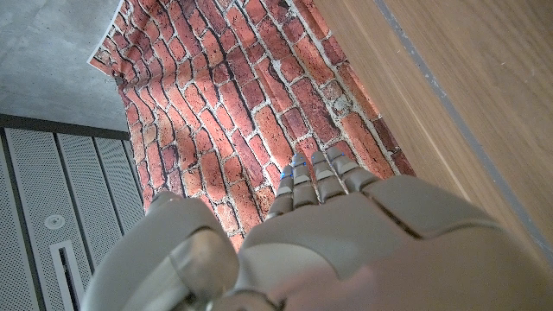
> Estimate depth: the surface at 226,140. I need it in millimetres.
689 millimetres or so.
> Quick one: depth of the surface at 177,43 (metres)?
About 0.829 metres.
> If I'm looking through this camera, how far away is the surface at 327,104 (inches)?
Its depth is about 21.7 inches.
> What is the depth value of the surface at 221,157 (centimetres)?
Roughly 68.9 centimetres.
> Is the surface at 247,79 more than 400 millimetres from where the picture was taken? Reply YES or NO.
YES.
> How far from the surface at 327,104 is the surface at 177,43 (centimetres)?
It comes to 70.6 centimetres.
